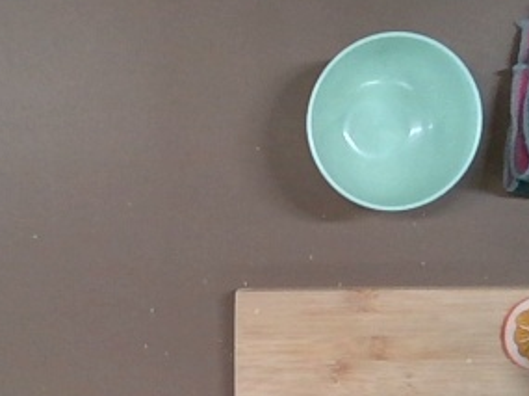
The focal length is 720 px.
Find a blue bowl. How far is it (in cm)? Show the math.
Pixel: (396, 118)
Opposite edges: (394, 32), (394, 209)
Apparent span = 209 − 32 = 177 px
Actual span ≈ 12.0 cm
Distance = focal length × actual span ÷ apparent span = 720 × 12.0 ÷ 177 = 48.8 cm
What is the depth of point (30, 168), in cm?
55.0
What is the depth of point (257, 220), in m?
0.553
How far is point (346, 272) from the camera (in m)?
0.558
